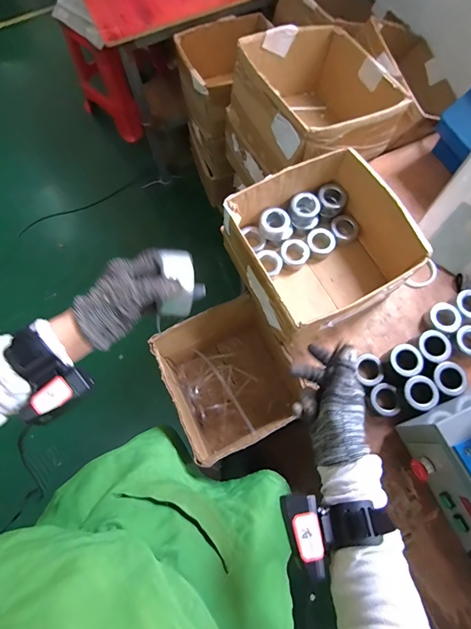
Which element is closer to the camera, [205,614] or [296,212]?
[205,614]

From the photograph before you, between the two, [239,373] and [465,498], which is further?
[239,373]

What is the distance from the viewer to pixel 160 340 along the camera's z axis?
838 millimetres

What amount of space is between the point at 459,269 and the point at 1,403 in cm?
92.5

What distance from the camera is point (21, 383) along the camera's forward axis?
34.5 centimetres

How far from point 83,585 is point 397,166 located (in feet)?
3.485

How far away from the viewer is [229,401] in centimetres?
101.5

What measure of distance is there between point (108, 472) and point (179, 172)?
1.528 metres

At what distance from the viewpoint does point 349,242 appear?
0.862 meters

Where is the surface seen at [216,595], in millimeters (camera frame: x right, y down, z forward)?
(-20, 302, 372)

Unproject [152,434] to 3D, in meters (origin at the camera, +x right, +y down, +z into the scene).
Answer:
(-0.186, 0.269, 0.777)

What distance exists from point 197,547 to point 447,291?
2.587ft

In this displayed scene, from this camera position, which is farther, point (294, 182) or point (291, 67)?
point (291, 67)

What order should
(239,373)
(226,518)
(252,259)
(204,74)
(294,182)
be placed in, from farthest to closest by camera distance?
(204,74) → (239,373) → (294,182) → (252,259) → (226,518)

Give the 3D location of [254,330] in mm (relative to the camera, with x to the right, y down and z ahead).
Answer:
(61, 53, 1119)

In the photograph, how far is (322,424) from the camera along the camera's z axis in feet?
1.238

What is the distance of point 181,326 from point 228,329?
0.239 meters

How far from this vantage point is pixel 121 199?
5.757 ft

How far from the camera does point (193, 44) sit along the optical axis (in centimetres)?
113.7

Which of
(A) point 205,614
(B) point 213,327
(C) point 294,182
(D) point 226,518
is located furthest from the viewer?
(B) point 213,327

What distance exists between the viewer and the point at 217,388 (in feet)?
3.414

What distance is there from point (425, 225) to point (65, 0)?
66.68 inches

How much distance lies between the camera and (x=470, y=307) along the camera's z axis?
784 millimetres
